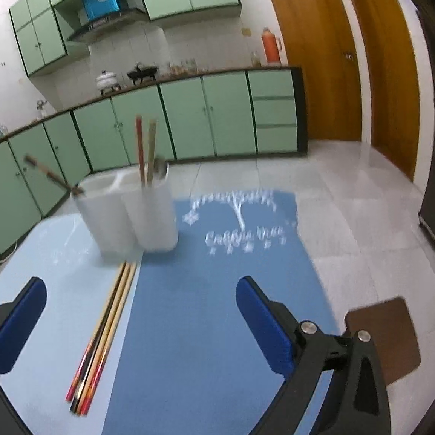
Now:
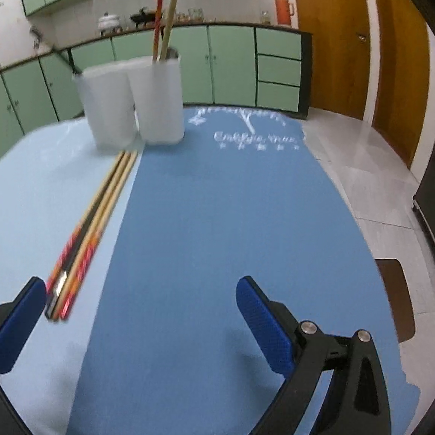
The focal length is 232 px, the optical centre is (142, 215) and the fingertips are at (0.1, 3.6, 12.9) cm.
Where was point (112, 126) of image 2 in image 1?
[113, 238]
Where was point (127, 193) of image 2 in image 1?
[127, 313]
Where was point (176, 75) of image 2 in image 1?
[164, 193]
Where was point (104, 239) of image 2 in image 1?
[109, 356]
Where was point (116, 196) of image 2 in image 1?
[119, 315]
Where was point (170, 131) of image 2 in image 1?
[165, 238]
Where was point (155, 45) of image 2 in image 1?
[142, 171]
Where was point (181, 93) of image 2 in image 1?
[172, 207]
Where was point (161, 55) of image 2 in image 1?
[148, 181]
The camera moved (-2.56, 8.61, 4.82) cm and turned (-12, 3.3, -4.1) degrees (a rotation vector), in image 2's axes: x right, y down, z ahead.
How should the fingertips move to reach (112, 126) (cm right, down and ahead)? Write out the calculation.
Match in image 1: (113, 238)
Lens distortion: too large to triangulate
Depth by eye ≈ 32.2 cm
Right of the camera ≈ -4.3 cm
Down from the camera ≈ -13.1 cm
Offset = (right, down, depth) - fingertips = (-4.3, -13.1, 32.2) - (0.1, 3.6, 12.9) = (-4.4, -16.7, 19.3) cm
If I closed now, would that point be between the fingertips? no
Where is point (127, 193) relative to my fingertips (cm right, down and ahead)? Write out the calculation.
Match in image 1: (127, 313)
Lens distortion: too large to triangulate
Depth by eye ≈ 25.5 cm
Right of the camera = (x - centre x) × depth / focal length = (127 - 142) × 25.5 / 232 = -1.6 cm
Down from the camera = (y - centre y) × depth / focal length = (193 - 215) × 25.5 / 232 = -2.4 cm
Offset = (right, down, depth) - fingertips = (-1.6, -2.4, 25.5) - (0.1, 3.6, 12.9) = (-1.7, -6.0, 12.6) cm
If I closed now, would that point be between the fingertips? no
